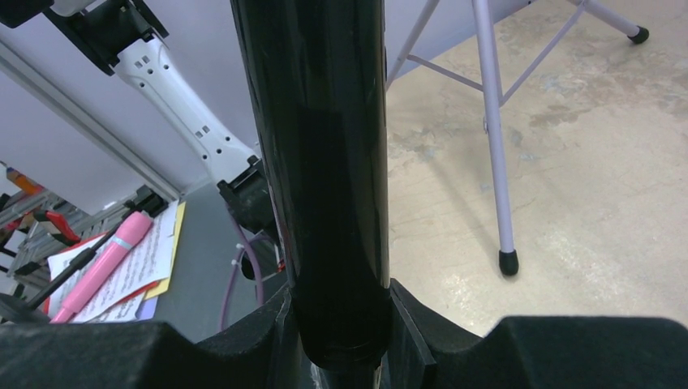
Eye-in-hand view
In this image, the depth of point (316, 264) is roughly 9.9 cm.
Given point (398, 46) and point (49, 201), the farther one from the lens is point (49, 201).
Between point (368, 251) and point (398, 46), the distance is 66.0 cm.
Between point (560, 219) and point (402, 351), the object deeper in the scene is point (560, 219).
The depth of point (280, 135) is 8.5 cm.
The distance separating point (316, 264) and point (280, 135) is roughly 3.7 cm.
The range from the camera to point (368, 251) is 10.0 cm.
